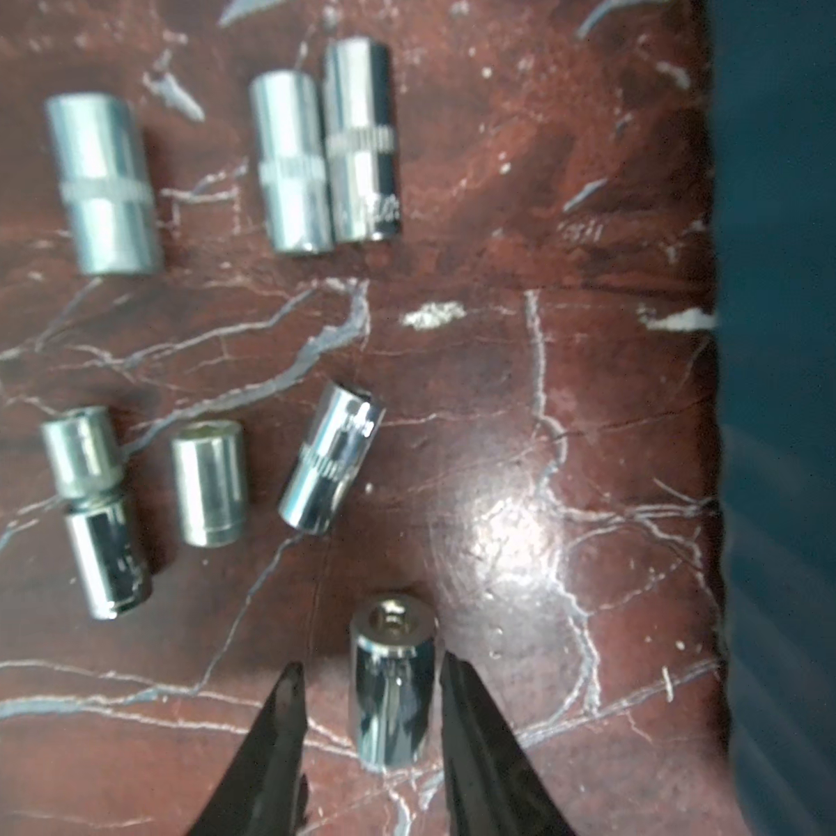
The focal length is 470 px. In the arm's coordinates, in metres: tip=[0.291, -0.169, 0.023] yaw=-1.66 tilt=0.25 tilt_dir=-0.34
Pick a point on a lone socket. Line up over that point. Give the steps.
Lone socket: at (393, 696)
Where the gripper would land: (377, 681)
Offset right in the image ≈ 0.003 m
Offset up in the image ≈ 0.003 m
Image right, in the arm's axes = (cos(yaw), sin(yaw)) = (cos(-1.66), sin(-1.66)) = (-0.089, -0.996)
Image up, in the arm's axes = (-sin(yaw), cos(yaw)) = (0.996, -0.089)
Move = offset right * image right + offset up * image up = 0.003 * (-0.089, -0.996) + 0.003 * (0.996, -0.089) = (0.003, -0.003) m
Goal = tip + move = (0.291, -0.169) + (0.003, -0.003) = (0.294, -0.172) m
Distance to move = sqrt(0.003^2 + (-0.003)^2) = 0.004 m
Already lined up (within 0.02 m)? 0.004 < 0.02, so yes
